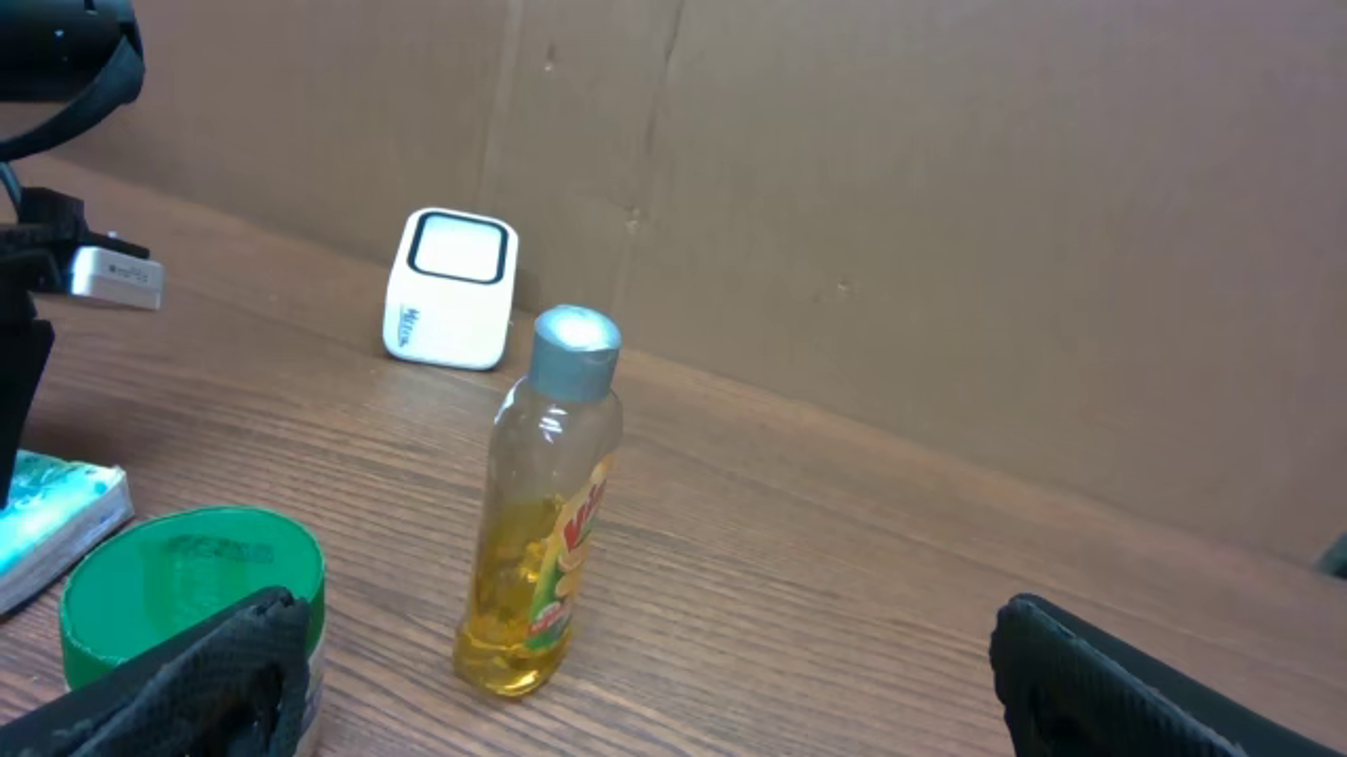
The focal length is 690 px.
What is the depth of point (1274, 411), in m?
0.552
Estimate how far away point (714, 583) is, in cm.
38.3
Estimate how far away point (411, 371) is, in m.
0.507
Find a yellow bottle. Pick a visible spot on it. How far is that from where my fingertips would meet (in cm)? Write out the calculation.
Where the fingertips would meet: pixel (665, 626), depth ≈ 9.5 cm
Yellow bottle: pixel (558, 419), depth ≈ 24.0 cm
Ahead = object depth - fingertip depth = 24.0 - 9.5 = 14.5 cm
Right of the fingertips ≈ -3.8 cm
Down from the fingertips ≈ -1.9 cm
Distance = √(ahead² + right² + down²) = √(14.5² + (-3.8)² + (-1.9)²) = 15.1 cm
